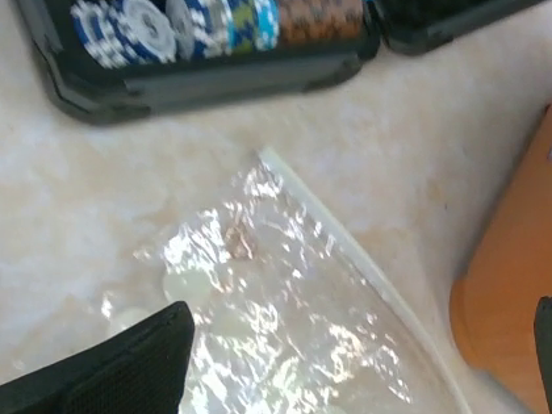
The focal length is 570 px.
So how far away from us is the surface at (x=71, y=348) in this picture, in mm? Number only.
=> 308
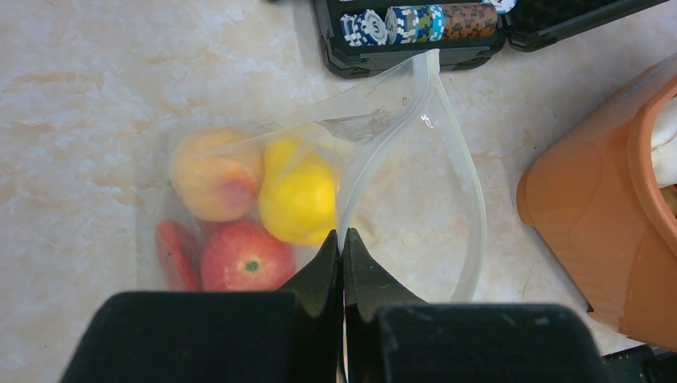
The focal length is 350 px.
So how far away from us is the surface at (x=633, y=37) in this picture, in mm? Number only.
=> 517
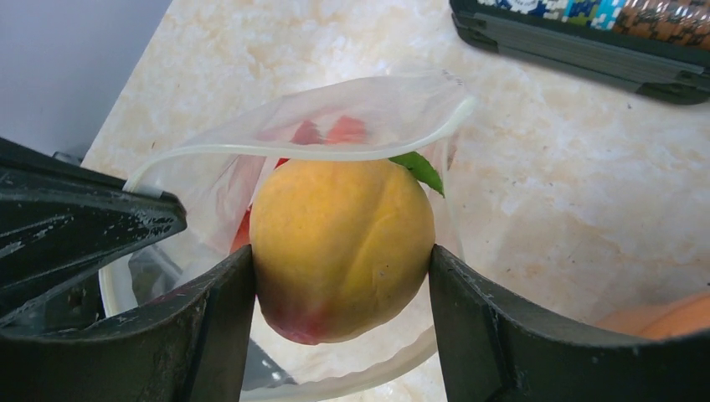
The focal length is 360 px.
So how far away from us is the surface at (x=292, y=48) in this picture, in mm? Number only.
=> 423
